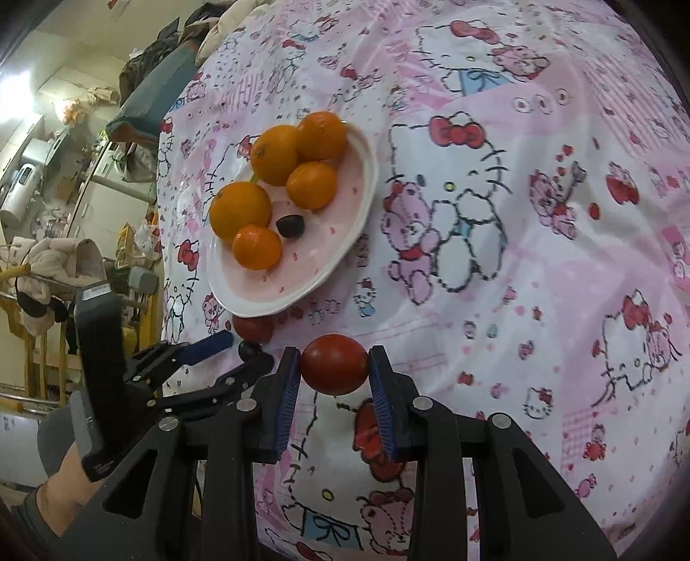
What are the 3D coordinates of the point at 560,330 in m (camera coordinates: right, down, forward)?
(0.117, 0.022, 0.099)

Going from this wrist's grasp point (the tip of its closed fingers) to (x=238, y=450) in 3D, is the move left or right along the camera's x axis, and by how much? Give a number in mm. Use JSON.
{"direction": "left", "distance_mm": 26}

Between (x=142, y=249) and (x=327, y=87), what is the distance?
2.003m

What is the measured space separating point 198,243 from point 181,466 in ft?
0.991

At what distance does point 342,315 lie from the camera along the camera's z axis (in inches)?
7.15

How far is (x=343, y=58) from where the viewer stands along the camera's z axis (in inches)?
9.67

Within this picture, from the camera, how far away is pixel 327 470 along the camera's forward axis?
14.3 centimetres

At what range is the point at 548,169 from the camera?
0.118 m

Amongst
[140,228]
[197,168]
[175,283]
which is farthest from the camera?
[140,228]

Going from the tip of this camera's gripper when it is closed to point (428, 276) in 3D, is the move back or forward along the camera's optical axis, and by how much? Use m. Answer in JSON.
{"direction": "forward", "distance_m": 0.021}

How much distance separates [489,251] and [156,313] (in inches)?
63.36

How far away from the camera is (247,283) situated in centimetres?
24.0

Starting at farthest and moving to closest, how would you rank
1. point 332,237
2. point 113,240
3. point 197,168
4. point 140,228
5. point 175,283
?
point 113,240 > point 140,228 > point 197,168 > point 175,283 > point 332,237

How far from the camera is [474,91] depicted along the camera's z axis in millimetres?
146

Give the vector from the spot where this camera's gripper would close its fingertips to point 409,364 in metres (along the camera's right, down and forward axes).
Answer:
(0.042, 0.008, 0.015)

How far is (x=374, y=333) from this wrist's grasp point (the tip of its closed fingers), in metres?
0.043

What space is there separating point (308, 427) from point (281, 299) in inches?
3.83

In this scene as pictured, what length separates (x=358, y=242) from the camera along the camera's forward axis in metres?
0.184

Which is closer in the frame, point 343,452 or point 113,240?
point 343,452

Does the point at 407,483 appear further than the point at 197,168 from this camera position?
No

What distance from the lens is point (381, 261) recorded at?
0.169 meters

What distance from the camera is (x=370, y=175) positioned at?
173mm

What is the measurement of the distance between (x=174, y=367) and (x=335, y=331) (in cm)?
14.6

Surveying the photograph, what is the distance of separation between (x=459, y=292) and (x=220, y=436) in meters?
0.132

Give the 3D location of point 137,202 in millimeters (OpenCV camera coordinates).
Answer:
(-2003, -865, 2056)

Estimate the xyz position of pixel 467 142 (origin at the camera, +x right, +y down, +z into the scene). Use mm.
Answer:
(92, -101, 147)
